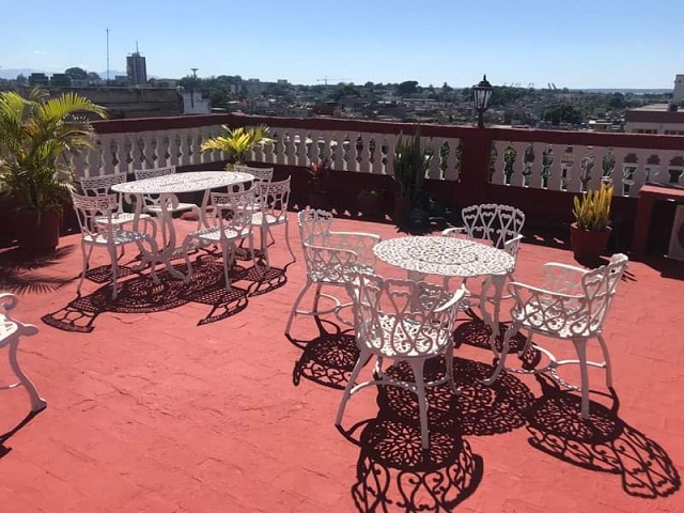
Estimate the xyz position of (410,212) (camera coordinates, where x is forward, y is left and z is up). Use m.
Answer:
(7.49, -0.92, 0.59)

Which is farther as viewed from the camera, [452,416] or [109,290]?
[109,290]

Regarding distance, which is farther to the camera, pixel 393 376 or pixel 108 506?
pixel 393 376

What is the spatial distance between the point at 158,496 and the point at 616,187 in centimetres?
631

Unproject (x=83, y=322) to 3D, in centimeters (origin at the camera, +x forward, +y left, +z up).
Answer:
(447, 207, -53)

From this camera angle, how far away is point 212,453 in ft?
9.55

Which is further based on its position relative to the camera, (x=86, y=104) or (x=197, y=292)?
(x=86, y=104)

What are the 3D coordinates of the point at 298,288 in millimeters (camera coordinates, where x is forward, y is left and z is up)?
(5266, 408, -297)

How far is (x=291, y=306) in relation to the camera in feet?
15.9

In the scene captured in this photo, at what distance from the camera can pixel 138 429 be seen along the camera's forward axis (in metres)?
3.10

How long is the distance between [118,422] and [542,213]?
592 cm

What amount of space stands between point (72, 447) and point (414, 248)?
8.10ft

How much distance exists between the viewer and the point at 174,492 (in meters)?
2.63

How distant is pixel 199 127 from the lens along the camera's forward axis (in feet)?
29.0

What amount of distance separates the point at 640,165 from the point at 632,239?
3.14ft

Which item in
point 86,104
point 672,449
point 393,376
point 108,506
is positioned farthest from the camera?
point 86,104

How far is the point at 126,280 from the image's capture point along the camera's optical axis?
5.45 m

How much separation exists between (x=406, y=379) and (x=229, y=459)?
4.32 ft

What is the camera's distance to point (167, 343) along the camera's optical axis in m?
4.12

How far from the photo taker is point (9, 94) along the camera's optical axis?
20.1ft

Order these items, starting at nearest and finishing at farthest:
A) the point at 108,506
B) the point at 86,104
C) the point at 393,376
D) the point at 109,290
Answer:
the point at 108,506 → the point at 393,376 → the point at 109,290 → the point at 86,104

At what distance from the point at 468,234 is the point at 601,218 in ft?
7.12

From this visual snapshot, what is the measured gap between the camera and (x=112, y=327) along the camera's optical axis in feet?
14.4
